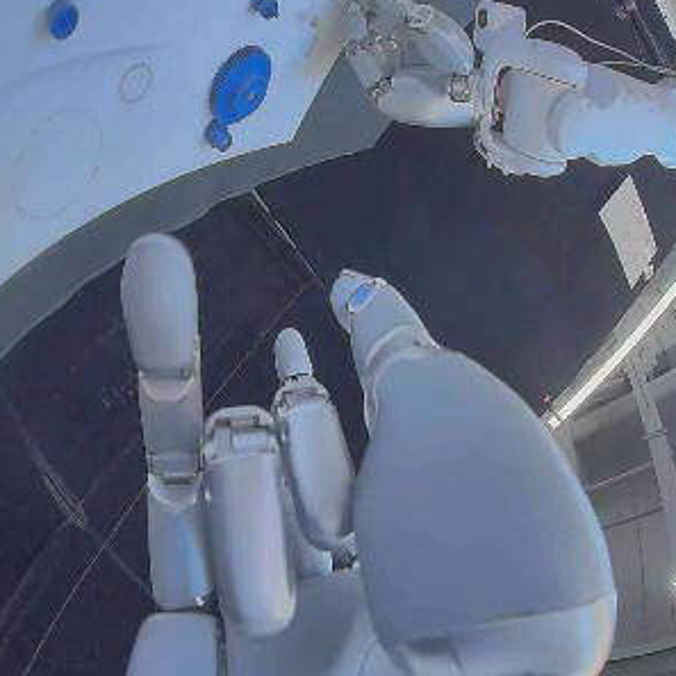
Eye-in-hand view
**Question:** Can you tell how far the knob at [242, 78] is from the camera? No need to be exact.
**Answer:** Roughly 0.2 metres.

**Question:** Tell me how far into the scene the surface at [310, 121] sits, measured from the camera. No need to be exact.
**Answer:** Roughly 0.4 metres.

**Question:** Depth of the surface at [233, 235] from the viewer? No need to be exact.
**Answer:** Roughly 0.9 metres.

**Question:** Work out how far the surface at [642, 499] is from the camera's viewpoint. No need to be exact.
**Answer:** Roughly 1.7 metres.

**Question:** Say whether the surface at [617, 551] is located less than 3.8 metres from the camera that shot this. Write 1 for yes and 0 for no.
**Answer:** 1

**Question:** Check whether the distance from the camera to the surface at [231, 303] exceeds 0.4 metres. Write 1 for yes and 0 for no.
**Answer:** 1

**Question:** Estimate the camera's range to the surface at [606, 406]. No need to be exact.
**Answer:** Roughly 2.4 metres.

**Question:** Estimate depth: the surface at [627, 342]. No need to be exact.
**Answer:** Roughly 1.6 metres.

